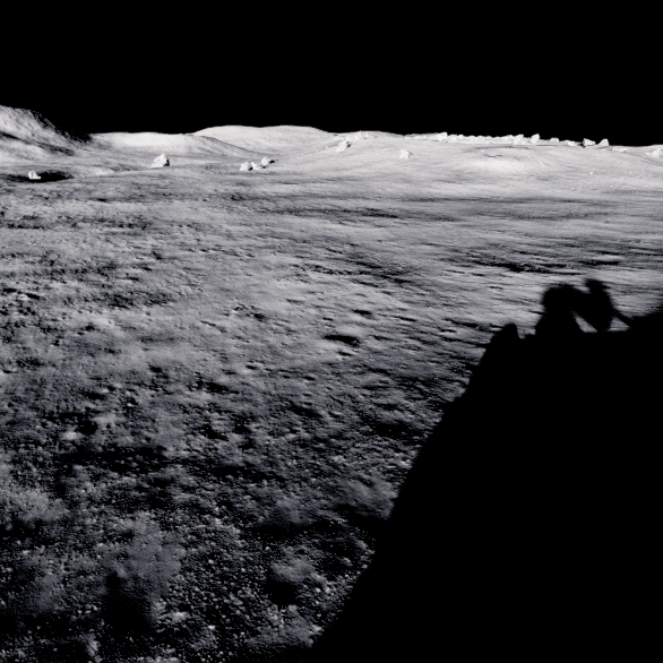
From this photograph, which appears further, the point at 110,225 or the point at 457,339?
the point at 110,225

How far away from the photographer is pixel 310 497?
7.41m

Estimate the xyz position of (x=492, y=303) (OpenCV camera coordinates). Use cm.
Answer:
(826, -141, 1848)

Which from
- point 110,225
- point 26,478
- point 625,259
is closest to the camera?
point 26,478

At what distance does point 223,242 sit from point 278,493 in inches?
1061

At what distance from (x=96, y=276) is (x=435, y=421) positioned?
22.4 metres

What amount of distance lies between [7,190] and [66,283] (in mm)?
60834

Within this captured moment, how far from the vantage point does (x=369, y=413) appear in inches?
404

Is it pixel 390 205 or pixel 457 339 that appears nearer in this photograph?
pixel 457 339

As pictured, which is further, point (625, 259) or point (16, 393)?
point (625, 259)

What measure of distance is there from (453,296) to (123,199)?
55.1 m

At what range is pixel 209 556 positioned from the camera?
20.5ft

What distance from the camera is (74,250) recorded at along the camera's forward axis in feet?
92.6

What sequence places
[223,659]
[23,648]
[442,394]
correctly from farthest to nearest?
[442,394] → [23,648] → [223,659]

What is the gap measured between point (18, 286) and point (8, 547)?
771 inches

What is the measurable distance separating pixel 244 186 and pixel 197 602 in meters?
77.0

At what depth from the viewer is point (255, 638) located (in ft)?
16.3

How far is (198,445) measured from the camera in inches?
366

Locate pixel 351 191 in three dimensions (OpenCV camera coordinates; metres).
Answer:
(3.60, -25.20, 65.75)

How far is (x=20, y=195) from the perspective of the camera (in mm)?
57671

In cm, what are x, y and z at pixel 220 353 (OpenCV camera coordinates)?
(-431, 86, 1404)

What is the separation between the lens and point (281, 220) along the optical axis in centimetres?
4067

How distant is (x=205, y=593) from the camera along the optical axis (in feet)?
18.5
